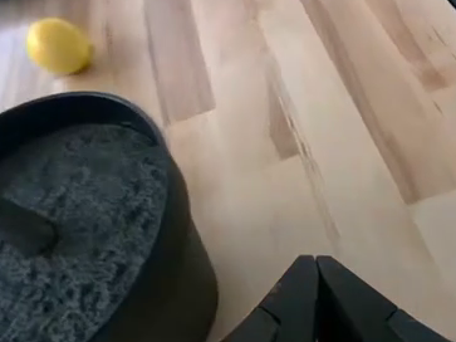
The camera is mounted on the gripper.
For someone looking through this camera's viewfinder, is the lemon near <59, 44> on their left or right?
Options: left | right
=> left
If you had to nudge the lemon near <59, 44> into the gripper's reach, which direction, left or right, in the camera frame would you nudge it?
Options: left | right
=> right
